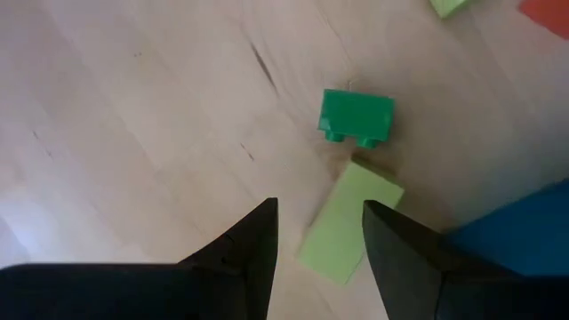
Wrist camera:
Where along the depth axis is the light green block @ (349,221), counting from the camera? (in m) 0.150
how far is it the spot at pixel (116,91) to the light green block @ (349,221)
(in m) 0.169
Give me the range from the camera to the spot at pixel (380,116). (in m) 0.131
